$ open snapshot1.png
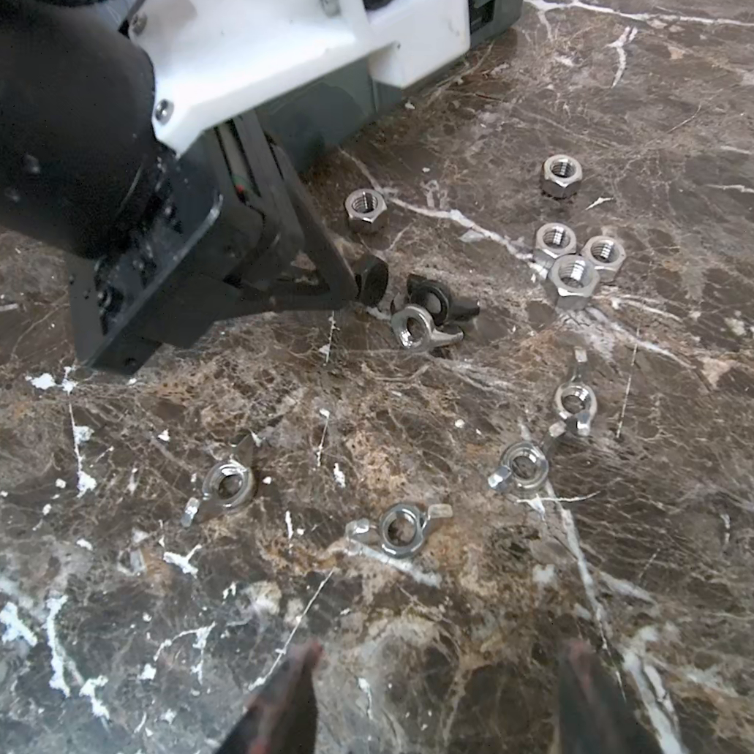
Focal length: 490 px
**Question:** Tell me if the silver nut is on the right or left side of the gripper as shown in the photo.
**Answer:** Right

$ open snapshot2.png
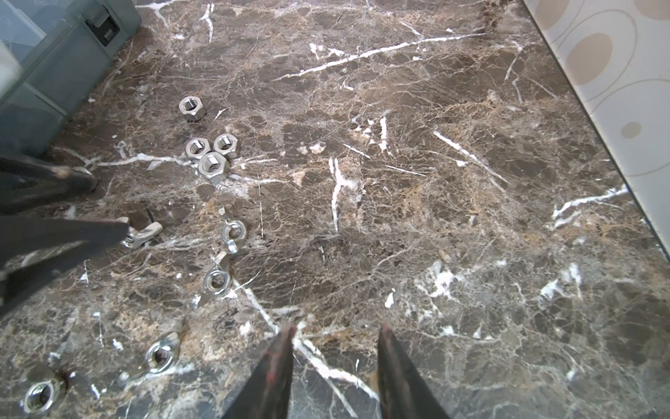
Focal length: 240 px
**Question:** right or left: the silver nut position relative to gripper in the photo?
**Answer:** Left

